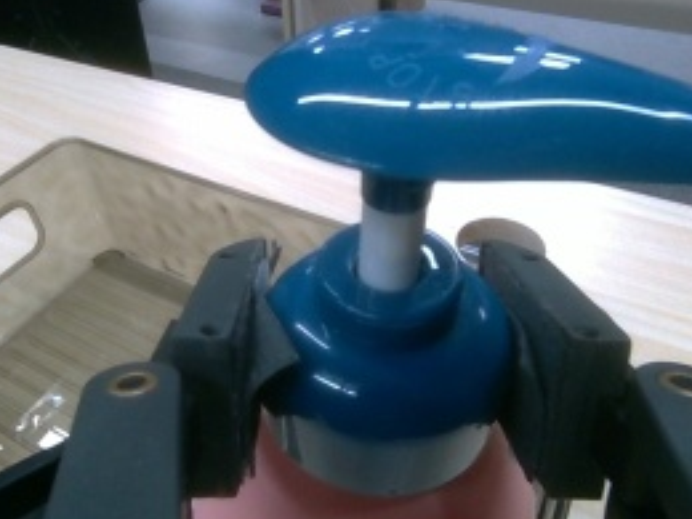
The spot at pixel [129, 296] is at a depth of 307 millimetres.
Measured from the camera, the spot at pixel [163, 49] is 2103 millimetres away.
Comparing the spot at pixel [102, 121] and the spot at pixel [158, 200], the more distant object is the spot at pixel [102, 121].
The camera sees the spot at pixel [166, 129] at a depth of 437 millimetres.
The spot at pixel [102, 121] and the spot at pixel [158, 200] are 210 millimetres apart.
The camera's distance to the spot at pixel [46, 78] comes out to 502 millimetres.
